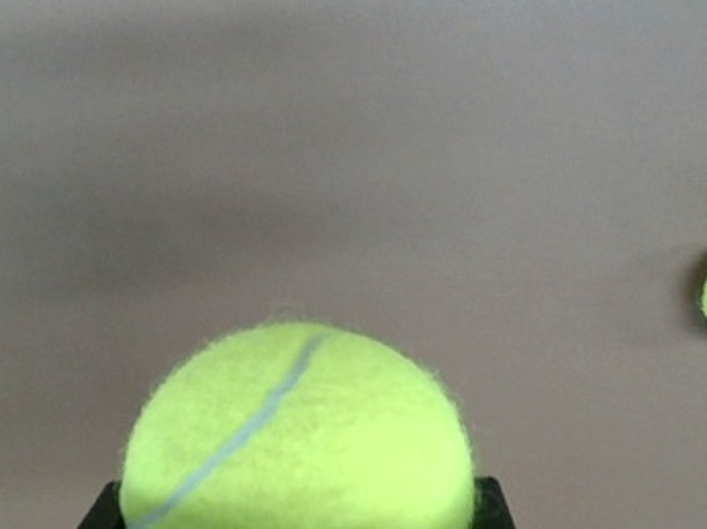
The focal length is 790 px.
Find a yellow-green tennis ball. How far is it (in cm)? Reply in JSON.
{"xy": [297, 497], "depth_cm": 11.3}
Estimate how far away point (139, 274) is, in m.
0.48
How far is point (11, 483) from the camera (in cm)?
52.9
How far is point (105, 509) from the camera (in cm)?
14.0
